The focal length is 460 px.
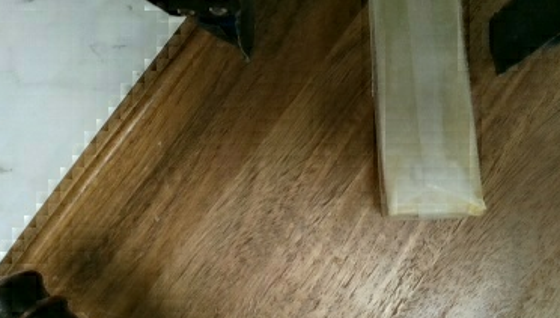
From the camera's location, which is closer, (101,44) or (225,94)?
(225,94)

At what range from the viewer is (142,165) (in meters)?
0.21

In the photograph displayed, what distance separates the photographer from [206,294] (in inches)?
7.79

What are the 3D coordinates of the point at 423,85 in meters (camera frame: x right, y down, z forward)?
(0.053, -0.027, 0.173)

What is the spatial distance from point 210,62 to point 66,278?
0.12 m

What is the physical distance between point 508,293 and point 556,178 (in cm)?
4.8

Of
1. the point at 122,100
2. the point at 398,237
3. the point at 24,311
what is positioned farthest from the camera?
the point at 122,100

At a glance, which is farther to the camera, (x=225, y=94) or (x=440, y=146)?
(x=225, y=94)

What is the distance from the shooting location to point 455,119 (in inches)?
6.63

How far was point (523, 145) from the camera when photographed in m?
0.18

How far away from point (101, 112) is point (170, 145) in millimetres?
49

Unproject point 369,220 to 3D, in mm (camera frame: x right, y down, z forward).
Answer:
(37, 25, 191)

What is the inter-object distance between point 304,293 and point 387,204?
0.05m

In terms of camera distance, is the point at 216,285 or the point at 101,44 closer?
the point at 216,285

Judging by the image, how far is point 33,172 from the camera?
236mm

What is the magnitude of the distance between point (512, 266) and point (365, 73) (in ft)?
0.32

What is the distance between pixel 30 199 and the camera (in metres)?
0.23

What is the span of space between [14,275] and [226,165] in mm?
90

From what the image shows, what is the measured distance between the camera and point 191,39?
0.716 feet

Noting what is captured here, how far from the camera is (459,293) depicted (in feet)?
0.59

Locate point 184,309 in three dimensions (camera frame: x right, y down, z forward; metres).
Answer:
(-0.041, 0.064, 0.199)

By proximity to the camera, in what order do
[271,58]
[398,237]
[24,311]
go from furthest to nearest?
[271,58]
[398,237]
[24,311]

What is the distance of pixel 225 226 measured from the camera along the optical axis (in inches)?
7.92
